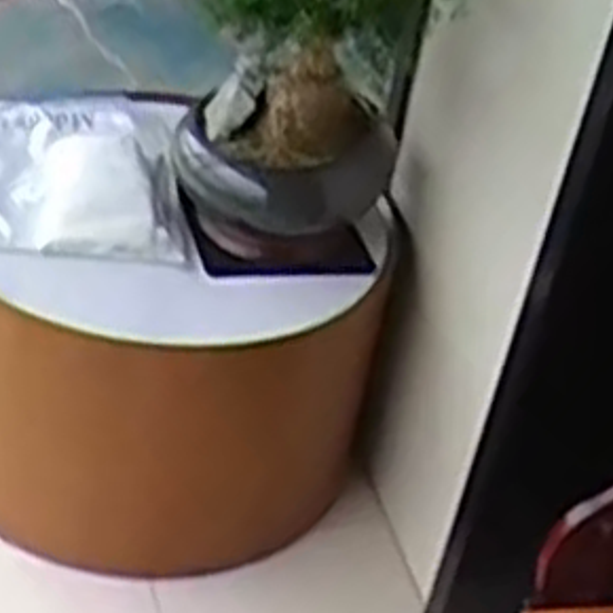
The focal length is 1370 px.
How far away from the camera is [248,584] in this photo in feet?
6.450

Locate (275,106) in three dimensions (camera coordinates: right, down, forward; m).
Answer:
(-0.042, -0.259, 1.817)

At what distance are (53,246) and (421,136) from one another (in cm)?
52.6

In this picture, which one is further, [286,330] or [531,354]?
[286,330]

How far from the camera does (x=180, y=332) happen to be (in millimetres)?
1833

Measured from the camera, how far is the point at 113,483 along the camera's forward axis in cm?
186.0

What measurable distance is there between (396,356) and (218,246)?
342 millimetres

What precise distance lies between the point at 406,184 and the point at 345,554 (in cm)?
55.2

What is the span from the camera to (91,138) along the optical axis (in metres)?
1.952

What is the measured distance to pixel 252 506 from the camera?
194.9 cm

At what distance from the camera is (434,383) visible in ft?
7.045

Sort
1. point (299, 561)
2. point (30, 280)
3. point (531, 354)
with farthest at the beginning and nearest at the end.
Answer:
point (299, 561) > point (30, 280) > point (531, 354)

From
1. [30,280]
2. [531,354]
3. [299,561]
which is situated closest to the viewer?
[531,354]

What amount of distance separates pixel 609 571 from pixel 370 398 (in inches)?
18.84

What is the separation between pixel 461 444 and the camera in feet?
7.131

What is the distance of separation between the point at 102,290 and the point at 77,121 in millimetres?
337

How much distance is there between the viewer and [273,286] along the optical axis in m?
1.859

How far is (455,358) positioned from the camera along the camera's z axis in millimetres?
2155

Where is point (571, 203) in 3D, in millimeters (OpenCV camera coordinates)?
(276, -105, 1490)

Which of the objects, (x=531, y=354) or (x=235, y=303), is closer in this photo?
(x=531, y=354)

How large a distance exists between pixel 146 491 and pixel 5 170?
49.8 cm

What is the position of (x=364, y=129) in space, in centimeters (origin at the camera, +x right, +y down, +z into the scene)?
(7.7, -23.9, 191.3)
